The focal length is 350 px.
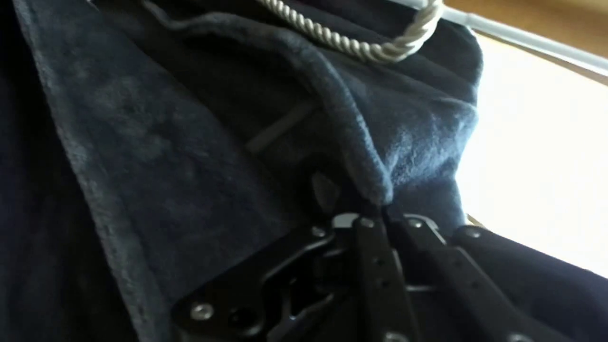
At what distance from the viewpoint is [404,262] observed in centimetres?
11.8

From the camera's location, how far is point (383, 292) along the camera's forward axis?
8.5cm

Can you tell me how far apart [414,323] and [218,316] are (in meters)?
0.045

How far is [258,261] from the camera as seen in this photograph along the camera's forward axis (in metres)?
0.105

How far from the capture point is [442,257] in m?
0.100

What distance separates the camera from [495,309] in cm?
7.7

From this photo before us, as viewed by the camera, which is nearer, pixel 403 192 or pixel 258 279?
pixel 258 279

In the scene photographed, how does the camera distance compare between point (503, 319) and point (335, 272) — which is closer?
point (503, 319)

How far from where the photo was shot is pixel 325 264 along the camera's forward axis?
0.121 meters

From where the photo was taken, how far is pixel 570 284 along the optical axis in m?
0.096

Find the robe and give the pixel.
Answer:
(156,156)

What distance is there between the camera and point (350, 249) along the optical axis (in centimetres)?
11.0

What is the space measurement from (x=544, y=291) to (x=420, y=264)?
0.035 meters

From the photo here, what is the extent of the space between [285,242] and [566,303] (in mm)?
82

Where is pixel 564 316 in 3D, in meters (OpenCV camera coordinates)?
(0.072, 0.040, 0.098)

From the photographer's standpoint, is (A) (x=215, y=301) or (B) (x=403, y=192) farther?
(B) (x=403, y=192)

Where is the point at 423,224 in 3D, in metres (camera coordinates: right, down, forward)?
(0.043, 0.019, 0.128)
